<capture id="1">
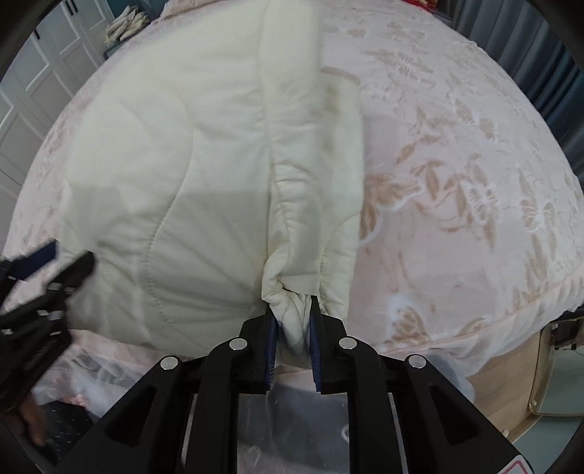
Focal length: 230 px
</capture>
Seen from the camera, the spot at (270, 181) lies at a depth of 11.5 centimeters.
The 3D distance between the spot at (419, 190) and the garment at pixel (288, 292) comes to 16.7 centimeters.
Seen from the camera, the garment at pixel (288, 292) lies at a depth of 11.0 centimeters.
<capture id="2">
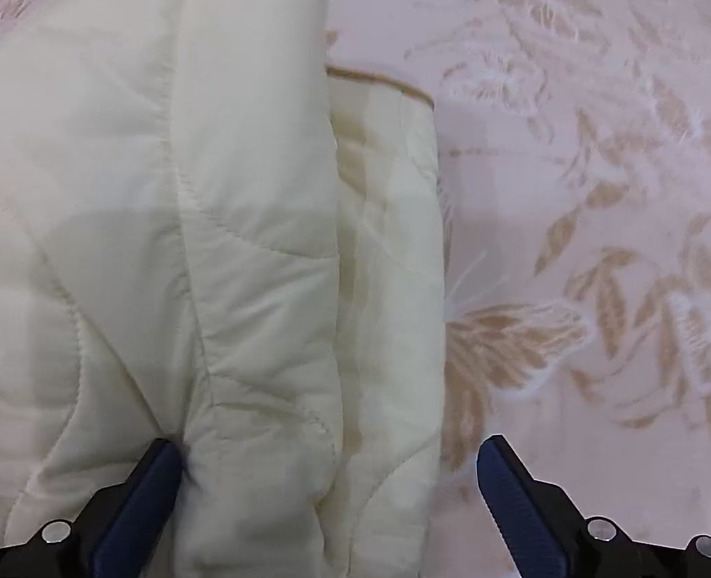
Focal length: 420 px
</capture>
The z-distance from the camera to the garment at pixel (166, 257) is 9.4 centimeters.
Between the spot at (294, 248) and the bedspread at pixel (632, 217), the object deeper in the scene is the bedspread at pixel (632, 217).
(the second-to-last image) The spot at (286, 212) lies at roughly 11.4 centimeters from the camera.
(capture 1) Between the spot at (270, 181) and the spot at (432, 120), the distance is 26.4 centimeters.
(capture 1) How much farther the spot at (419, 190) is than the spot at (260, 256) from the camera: 7.0 centimeters.
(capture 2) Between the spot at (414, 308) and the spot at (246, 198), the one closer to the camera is the spot at (246, 198).
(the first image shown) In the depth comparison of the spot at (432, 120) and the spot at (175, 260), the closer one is the spot at (175, 260).
